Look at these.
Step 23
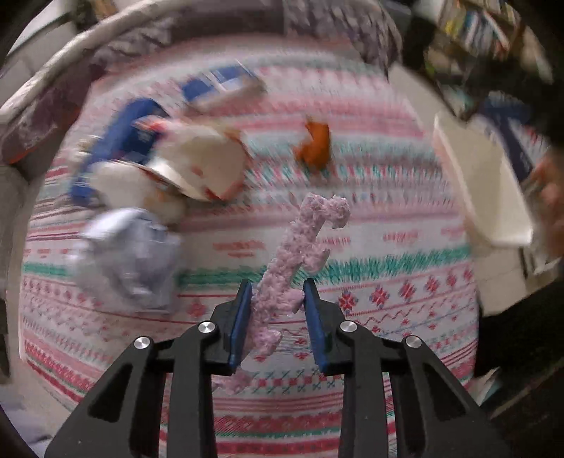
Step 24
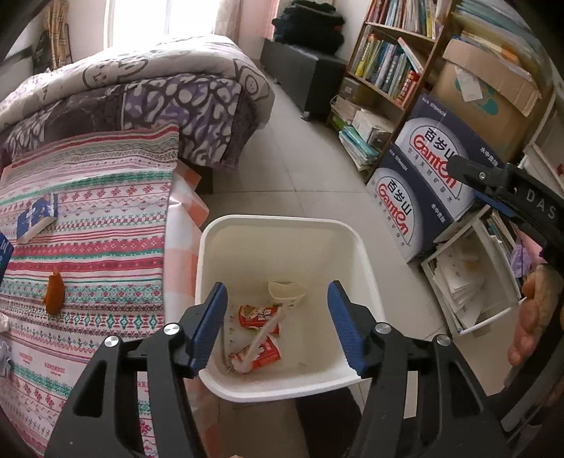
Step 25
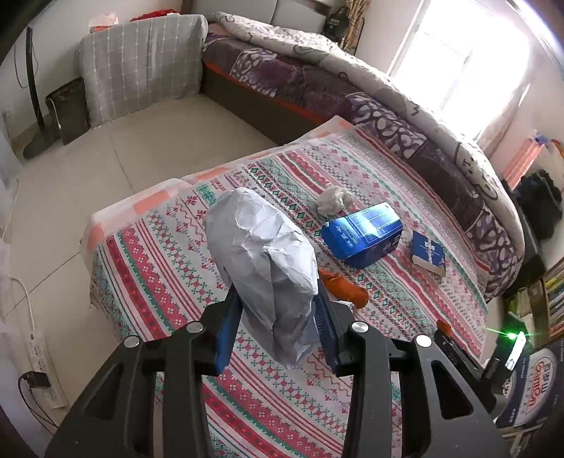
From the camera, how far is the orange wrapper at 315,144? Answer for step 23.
about 0.194 metres
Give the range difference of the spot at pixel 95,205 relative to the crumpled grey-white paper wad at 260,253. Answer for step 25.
about 0.418 metres
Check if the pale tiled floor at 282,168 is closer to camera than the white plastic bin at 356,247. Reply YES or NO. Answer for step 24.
NO
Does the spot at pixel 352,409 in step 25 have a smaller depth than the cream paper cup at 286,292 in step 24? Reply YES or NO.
YES
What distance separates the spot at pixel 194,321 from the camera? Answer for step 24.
about 0.078 metres
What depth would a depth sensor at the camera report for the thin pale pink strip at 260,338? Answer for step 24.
about 0.399 metres
